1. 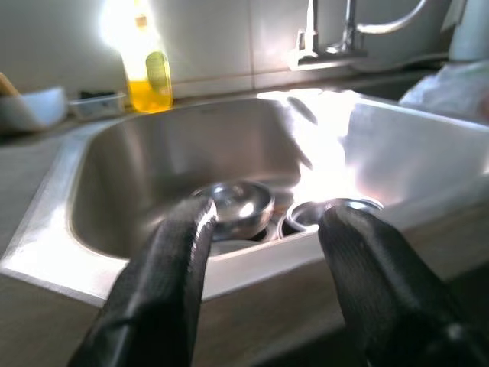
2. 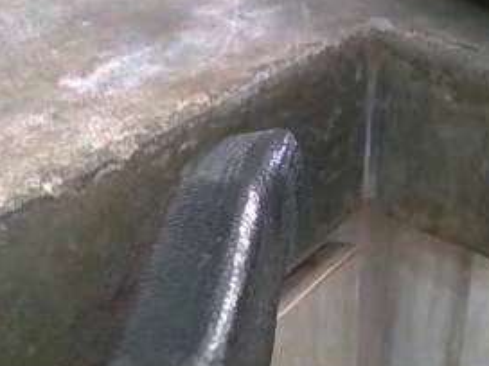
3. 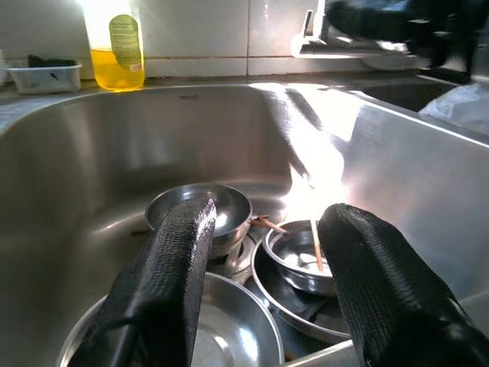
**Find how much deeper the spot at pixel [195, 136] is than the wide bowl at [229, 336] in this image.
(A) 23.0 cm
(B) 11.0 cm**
A

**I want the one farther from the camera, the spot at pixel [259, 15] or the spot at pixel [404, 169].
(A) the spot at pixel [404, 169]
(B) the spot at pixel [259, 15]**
B

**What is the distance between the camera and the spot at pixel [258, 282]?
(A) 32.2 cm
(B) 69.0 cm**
A

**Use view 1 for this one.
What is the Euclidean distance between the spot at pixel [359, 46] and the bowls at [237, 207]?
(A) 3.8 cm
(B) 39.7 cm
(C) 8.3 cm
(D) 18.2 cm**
B

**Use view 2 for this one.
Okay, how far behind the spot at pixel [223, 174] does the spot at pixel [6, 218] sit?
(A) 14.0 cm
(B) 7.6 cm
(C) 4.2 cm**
B

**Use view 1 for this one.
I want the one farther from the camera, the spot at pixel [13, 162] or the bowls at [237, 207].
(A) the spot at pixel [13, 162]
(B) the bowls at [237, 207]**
B

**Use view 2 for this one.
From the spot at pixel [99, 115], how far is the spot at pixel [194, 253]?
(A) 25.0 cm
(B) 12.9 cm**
B

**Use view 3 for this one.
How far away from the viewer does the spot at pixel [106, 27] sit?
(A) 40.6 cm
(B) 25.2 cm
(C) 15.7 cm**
A

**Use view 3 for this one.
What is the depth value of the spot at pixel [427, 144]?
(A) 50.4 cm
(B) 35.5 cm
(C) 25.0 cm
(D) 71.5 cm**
B

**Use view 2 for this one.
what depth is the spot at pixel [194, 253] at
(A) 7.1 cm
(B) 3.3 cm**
A

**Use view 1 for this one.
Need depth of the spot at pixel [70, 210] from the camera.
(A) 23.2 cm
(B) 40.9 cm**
A

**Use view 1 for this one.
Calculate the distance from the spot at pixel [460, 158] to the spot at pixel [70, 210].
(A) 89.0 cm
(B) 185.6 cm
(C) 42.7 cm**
C

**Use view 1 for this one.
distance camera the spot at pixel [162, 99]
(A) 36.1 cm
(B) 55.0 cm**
B

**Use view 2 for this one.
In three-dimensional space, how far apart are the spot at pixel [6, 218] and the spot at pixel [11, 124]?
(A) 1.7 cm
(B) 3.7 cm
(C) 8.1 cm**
B

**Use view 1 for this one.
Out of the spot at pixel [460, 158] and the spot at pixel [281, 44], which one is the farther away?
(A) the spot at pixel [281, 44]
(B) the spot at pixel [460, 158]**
A

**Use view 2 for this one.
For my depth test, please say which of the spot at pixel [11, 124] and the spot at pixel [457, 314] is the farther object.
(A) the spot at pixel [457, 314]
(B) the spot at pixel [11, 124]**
A

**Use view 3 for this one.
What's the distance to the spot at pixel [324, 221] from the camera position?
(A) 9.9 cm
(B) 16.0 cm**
A

